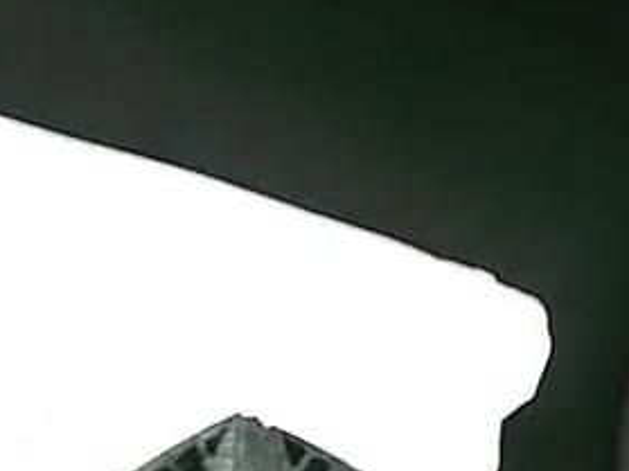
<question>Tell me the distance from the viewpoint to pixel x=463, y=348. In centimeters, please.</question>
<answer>Approximately 34.6 centimeters.</answer>
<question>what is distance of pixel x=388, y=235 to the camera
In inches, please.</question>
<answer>14.0 inches, roughly.</answer>
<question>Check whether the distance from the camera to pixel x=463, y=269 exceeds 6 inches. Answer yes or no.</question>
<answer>Yes</answer>
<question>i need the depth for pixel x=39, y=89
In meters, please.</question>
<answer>That's 0.362 meters.</answer>
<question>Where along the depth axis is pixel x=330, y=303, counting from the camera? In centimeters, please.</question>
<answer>Somewhere near 34.7 centimeters.</answer>
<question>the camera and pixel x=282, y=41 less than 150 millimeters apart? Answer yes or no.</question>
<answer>No</answer>
